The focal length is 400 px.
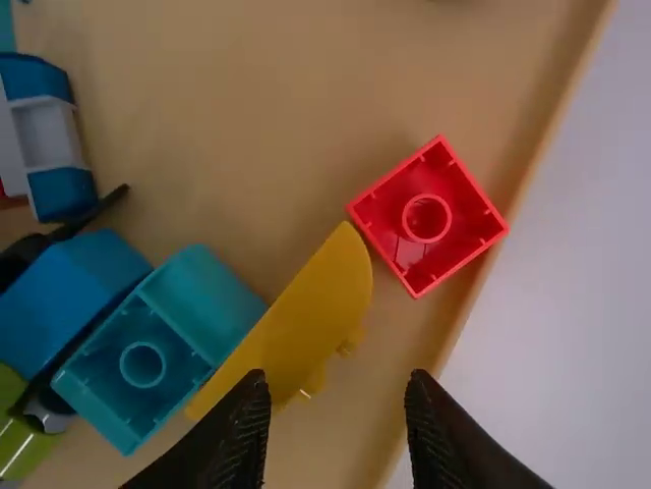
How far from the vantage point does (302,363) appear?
98mm

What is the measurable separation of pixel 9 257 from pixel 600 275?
0.18m

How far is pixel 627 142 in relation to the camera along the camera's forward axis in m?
0.13

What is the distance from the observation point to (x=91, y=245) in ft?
0.37

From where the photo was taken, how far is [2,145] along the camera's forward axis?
0.374 ft

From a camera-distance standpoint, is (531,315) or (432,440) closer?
(432,440)

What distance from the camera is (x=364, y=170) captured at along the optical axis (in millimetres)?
128

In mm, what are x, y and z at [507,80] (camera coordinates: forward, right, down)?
(125, 55, -53)

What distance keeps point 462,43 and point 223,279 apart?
4.15 inches

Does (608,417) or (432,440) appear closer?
(432,440)

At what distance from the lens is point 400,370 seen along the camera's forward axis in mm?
131

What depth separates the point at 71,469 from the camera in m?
0.14

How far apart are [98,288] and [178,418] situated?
0.06 m

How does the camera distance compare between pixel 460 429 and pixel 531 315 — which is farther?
pixel 531 315

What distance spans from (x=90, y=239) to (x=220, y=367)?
0.182ft

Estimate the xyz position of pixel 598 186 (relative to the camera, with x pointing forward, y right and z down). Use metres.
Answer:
(0.128, 0.086, -0.020)

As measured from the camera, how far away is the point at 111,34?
127mm

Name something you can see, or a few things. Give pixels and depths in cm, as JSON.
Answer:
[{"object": "red block", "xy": [427, 216], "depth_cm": 11.5}]
